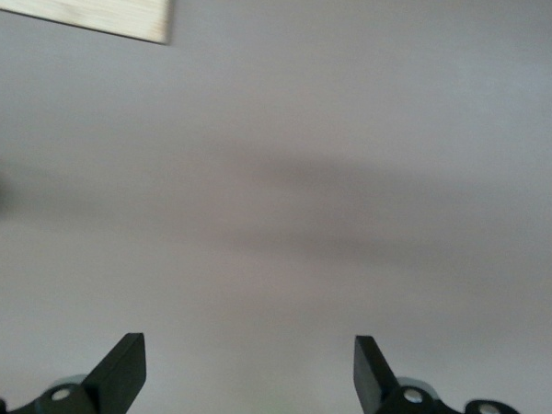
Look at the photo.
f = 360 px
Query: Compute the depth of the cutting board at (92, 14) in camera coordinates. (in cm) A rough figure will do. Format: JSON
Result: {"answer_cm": 39}
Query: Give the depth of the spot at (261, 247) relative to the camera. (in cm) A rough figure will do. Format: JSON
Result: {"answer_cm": 50}
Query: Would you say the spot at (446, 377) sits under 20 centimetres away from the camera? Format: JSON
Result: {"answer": false}
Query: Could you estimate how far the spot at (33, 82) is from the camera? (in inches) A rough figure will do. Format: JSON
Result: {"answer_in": 16}
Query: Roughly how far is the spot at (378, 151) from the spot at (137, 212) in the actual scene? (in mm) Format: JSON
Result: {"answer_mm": 330}
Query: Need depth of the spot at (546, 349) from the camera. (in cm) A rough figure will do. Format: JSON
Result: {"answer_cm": 60}
